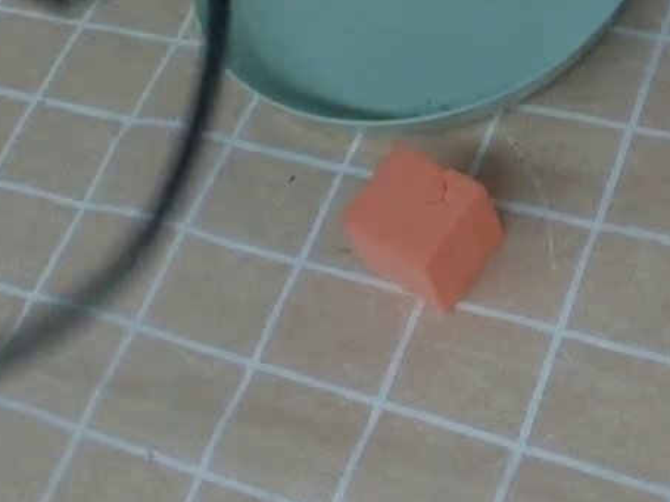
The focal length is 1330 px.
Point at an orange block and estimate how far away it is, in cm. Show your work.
Position in the image: (420, 218)
Opposite edges: (365, 185), (483, 267)
Size in the image = √((483 − 365)² + (267 − 185)²) = 144 px
Actual size ≈ 4.7 cm
Distance from the camera = focal length × actual size ÷ size in the image = 1330 × 4.7 ÷ 144 = 43.4 cm
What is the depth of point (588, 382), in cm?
41.7
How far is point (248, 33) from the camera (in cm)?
53.6
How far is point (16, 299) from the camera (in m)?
0.50
